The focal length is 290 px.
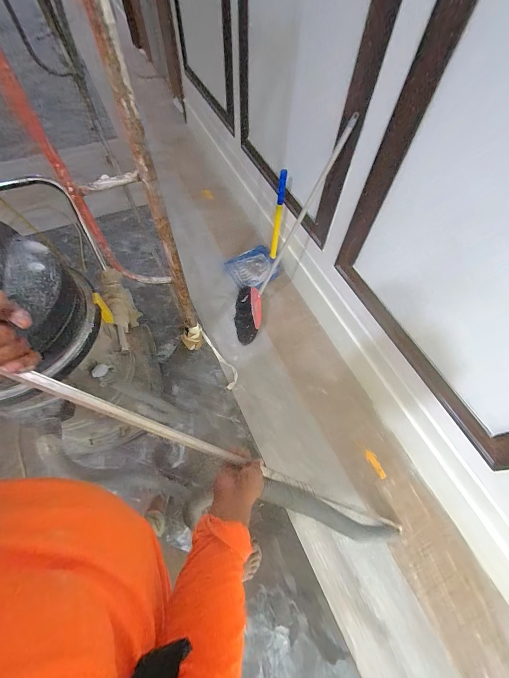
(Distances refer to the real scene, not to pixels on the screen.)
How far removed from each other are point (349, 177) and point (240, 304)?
83.8cm

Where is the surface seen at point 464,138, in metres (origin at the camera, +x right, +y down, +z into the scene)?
(0.543, -0.520, 0.756)

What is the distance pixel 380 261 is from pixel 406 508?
40.78 inches

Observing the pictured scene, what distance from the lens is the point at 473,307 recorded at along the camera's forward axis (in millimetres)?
983

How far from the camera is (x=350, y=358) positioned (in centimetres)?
157.5

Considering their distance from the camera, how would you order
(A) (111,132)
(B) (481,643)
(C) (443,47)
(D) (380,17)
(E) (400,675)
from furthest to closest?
(A) (111,132) → (B) (481,643) → (E) (400,675) → (D) (380,17) → (C) (443,47)

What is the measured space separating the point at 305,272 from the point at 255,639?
1573mm

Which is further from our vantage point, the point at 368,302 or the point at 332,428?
the point at 332,428

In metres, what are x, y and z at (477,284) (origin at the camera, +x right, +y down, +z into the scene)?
(0.735, -0.179, 0.965)

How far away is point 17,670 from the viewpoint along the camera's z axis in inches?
6.48

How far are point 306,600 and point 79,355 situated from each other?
1161 millimetres

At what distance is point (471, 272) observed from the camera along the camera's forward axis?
969 mm

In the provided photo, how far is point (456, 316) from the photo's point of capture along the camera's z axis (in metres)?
1.020

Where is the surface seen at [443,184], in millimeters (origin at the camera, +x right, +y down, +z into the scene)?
(560, -456, 863)

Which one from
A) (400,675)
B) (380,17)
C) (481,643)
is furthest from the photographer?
(481,643)

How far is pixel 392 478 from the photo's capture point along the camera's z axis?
1.303 metres

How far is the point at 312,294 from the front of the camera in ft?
5.451

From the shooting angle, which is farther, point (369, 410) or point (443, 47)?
point (369, 410)

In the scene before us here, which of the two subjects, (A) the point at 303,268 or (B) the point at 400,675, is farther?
(A) the point at 303,268

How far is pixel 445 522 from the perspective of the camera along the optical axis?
3.888 feet

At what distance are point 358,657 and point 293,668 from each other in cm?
23.2

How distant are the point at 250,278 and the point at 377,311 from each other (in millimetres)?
856

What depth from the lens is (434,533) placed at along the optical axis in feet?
3.901
